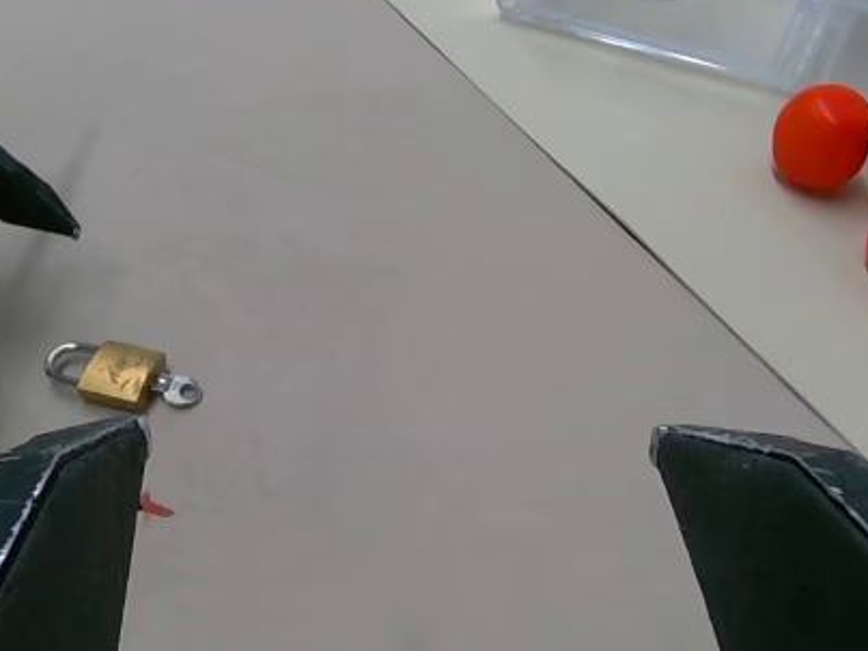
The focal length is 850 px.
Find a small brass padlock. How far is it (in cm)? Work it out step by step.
Pixel: (119, 376)
Endpoints: (45, 361), (202, 392)
Apparent span = √((202 - 45)² + (392 - 361)²) = 160 px
True span ≈ 5.7 cm
Distance from the camera = focal length · true span / apparent span = 850 · 5.7 / 160 = 30.3 cm
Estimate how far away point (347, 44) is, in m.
0.454
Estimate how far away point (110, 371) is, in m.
0.285
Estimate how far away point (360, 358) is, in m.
0.302
